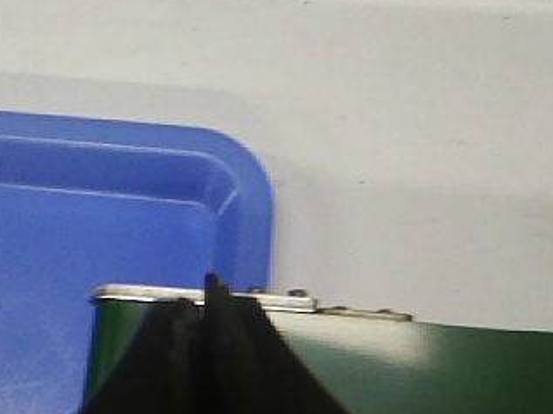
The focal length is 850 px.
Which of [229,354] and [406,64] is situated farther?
[406,64]

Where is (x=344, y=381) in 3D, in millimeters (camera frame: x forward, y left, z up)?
(292, -22, -58)

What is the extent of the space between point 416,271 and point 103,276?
5.25 inches

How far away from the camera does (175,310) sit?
0.344 ft

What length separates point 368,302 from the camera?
1.199 ft

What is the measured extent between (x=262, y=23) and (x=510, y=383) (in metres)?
0.204

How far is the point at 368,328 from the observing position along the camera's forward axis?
297mm

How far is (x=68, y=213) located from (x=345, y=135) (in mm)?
130

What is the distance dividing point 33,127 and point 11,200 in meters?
0.040

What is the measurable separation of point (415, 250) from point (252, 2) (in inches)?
5.62

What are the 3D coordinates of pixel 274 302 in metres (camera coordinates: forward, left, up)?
(0.296, 0.001, -0.033)

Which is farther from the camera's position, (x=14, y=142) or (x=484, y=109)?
(x=484, y=109)

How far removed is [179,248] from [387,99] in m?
0.120

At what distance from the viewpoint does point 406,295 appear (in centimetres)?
36.8

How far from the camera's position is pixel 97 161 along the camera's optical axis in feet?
1.170

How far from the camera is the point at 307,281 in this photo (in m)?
0.366

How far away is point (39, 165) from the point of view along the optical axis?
0.360 meters

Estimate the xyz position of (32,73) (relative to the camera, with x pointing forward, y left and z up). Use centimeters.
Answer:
(39.1, 11.5, 6.3)

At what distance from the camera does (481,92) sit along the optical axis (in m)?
0.404

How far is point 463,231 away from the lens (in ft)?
1.246

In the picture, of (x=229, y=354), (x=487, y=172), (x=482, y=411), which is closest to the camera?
(x=229, y=354)

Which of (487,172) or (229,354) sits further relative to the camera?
(487,172)

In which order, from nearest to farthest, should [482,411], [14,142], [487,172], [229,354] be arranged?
[229,354] → [482,411] → [14,142] → [487,172]
